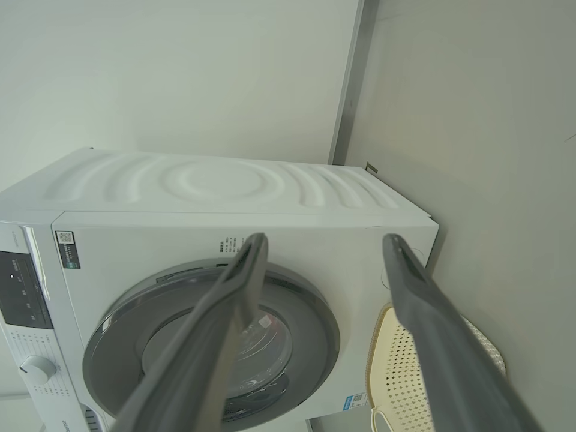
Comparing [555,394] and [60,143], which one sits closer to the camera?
[555,394]

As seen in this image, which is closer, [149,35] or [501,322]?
[501,322]

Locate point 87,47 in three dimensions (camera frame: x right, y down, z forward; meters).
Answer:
(-0.519, -0.436, 0.781)

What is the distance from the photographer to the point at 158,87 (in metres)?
0.855

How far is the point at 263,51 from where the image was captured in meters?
0.852

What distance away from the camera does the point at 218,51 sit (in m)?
0.838

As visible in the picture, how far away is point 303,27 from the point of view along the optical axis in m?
0.832

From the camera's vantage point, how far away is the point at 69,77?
31.67 inches

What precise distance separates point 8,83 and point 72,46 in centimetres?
19.1

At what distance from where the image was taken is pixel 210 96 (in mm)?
888

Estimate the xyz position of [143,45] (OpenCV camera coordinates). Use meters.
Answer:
(-0.384, -0.453, 0.800)

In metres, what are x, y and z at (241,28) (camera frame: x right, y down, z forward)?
(-0.128, -0.520, 0.818)

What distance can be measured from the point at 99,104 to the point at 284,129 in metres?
0.526

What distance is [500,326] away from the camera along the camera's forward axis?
16.98 inches

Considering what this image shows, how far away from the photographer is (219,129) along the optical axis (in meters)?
0.932

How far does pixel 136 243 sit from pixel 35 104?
69.0 cm

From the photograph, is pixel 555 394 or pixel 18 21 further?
pixel 18 21

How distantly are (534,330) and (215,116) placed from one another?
0.912 m

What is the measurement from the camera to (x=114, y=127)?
881 mm

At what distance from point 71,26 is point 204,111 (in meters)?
0.369

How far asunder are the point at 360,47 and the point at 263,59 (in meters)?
0.311
